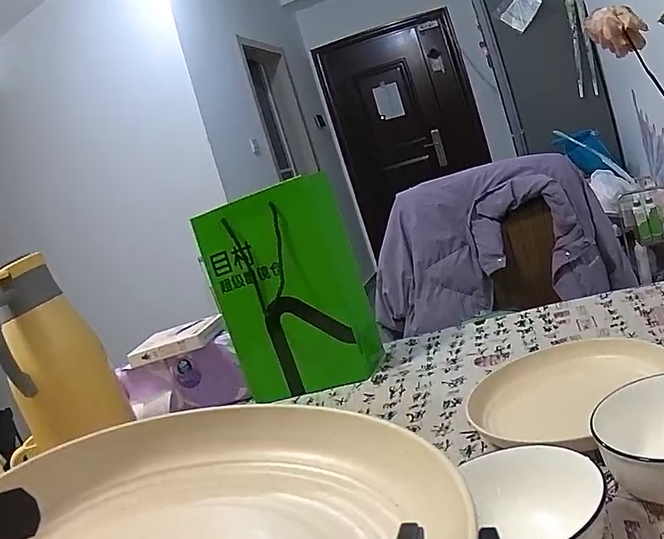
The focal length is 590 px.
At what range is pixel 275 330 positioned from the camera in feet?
2.588

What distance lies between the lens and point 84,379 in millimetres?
691

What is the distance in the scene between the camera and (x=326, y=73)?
16.813 feet

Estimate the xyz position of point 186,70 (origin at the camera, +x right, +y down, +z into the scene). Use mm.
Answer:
(-797, -1079, 3004)

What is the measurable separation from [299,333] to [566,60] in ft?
9.169

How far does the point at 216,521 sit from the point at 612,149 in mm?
3203

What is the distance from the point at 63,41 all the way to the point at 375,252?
10.541 ft

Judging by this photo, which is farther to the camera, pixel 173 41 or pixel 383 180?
pixel 383 180

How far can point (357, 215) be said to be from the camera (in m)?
5.218

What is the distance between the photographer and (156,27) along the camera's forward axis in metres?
2.992

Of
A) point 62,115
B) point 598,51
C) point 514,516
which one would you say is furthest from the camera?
point 62,115

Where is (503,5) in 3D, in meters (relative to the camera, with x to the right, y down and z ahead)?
(0.854, -1.501, 2.966)

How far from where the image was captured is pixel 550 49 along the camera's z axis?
2943mm

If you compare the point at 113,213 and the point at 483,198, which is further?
the point at 113,213

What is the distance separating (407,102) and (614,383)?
4.758 meters

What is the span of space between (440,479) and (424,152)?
505.7cm

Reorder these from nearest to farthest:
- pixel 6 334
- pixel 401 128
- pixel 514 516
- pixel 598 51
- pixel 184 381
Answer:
pixel 514 516 → pixel 6 334 → pixel 184 381 → pixel 598 51 → pixel 401 128

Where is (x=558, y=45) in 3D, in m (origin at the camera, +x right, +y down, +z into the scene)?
(1.151, -1.275, 2.927)

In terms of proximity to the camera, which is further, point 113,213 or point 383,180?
point 383,180

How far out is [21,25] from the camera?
10.571ft

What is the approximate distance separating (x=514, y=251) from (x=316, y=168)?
3479mm

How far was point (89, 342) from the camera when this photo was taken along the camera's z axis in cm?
72.1

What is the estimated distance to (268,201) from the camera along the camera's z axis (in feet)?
2.478
